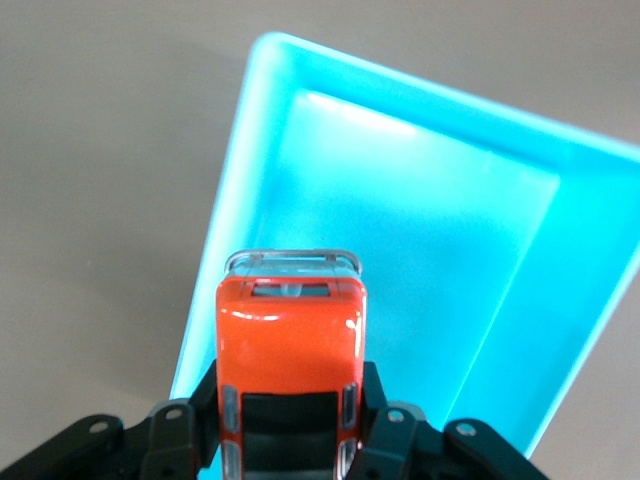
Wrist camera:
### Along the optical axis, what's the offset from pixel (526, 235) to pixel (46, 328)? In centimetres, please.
5.7 centimeters.

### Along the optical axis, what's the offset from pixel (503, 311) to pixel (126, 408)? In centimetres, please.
6.0 centimeters.

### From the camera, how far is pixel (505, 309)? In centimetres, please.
32.8 centimeters.

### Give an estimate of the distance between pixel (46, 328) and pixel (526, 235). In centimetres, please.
45.2 centimeters.

